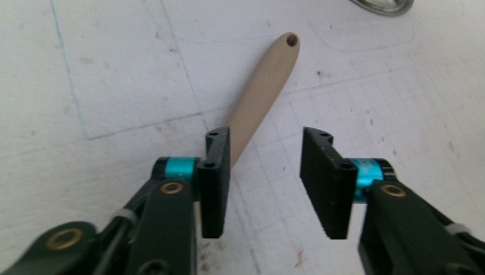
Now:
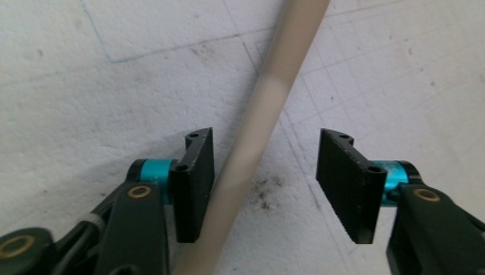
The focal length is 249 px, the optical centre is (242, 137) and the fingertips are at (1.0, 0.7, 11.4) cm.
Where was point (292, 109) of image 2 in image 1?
[242, 178]
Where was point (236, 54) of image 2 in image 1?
[195, 130]
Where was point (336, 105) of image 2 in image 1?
[288, 175]
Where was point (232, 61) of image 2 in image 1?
[191, 136]
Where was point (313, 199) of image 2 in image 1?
[254, 264]
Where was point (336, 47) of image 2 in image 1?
[294, 121]
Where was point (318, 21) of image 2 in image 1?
[276, 92]
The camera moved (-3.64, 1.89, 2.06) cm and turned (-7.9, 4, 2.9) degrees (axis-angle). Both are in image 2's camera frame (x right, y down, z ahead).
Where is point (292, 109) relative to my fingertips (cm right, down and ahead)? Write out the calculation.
Match in image 1: (242, 178)
Lens distortion: small
Corrected for the turn = (242, 178) rotated by (7.9, -4, -2.9) degrees = (226, 144)
Disparity in x = 226 − 292 = -66 px
Pixels from centre = 226 − 242 = -16 px
Depth = (focal length × move right − pixels from centre × move ahead) / disparity = (249 × (-3.64) − (-16) × 2.06) / (-66) = (-906.36 − (-32.96)) / (-66) = -873.4 / (-66) = 13.2 cm
Right of the camera = (x − centre x) × depth / focal length = (292 − 242) × 13.2 / 249 = 2.7 cm
Down from the camera = (y − centre y) × depth / focal length = (109 − 137) × 13.2 / 249 = -1.5 cm
Offset = (right, down, depth) − fingertips = (2.7, -1.5, 13.2) − (1.0, 0.7, 11.4) = (1.7, -2.2, 1.8) cm
Would closing now pinch that exact spot? no
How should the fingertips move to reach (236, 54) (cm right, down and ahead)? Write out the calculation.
Match in image 1: (195, 130)
Lens distortion: small
Corrected for the turn = (195, 130) rotated by (7.9, -4, -2.9) degrees = (175, 98)
Disparity in x = 175 − 236 = -61 px
Pixels from centre = 175 − 242 = -67 px
Depth = (focal length × move right − pixels from centre × move ahead) / disparity = (249 × (-3.64) − (-67) × 2.06) / (-61) = (-906.36 − (-138.02)) / (-61) = -768.34 / (-61) = 12.6 cm
Right of the camera = (x − centre x) × depth / focal length = (236 − 242) × 12.6 / 249 = -0.3 cm
Down from the camera = (y − centre y) × depth / focal length = (54 − 137) × 12.6 / 249 = -4.2 cm
Offset = (right, down, depth) − fingertips = (-0.3, -4.2, 12.6) − (1.0, 0.7, 11.4) = (-1.3, -4.9, 1.2) cm
Would closing now pinch that exact spot? no
